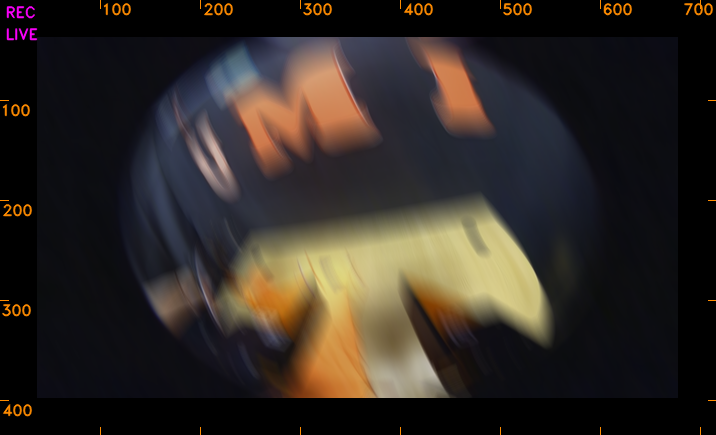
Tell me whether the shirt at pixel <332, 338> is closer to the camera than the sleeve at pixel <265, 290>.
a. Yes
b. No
a
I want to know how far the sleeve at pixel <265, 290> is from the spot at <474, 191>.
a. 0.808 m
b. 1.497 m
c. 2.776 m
a
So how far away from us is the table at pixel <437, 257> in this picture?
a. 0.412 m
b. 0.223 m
a
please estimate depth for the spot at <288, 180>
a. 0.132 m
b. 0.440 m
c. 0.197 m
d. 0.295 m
b
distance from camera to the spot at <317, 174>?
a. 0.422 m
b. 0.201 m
a
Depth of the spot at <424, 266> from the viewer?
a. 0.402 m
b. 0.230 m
a
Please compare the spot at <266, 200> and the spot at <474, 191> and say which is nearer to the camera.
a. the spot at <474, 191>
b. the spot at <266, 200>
a
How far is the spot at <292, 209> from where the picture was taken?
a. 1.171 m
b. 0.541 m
b
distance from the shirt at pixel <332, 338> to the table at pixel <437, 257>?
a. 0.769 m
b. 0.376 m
b
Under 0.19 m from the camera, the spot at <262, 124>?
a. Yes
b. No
b
